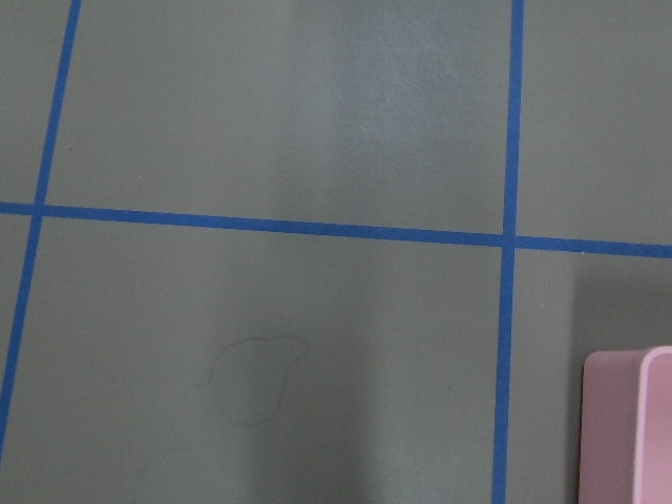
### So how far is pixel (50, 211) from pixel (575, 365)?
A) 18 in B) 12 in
A

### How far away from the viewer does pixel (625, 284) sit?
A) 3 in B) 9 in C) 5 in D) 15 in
D

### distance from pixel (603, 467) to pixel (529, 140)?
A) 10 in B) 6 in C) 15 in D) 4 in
A

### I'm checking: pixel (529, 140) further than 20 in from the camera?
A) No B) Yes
A

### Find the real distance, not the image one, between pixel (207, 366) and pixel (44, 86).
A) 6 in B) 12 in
B

